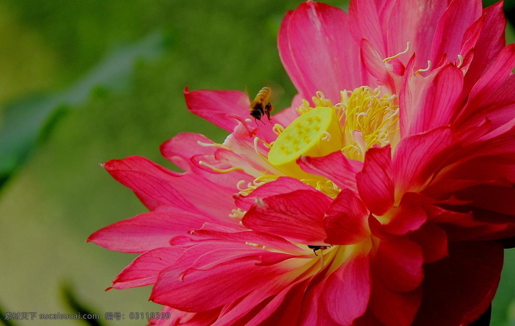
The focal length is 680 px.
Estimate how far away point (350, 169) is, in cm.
19.8
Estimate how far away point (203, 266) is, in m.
0.21
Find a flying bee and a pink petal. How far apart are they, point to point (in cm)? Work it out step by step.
Flying bee: pixel (261, 105), depth: about 28.6 cm
Pink petal: pixel (223, 271), depth: about 21.9 cm
Difference across the image: about 6.0 cm
Depth difference = 28.6 - 21.9 = 6.7 cm
Distance = sqrt(difference across the image^2 + depth difference^2) = sqrt(6.0^2 + 6.7^2) = 9.0 cm
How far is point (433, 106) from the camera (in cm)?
20.7
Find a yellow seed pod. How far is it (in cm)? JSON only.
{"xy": [306, 140], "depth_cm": 25.8}
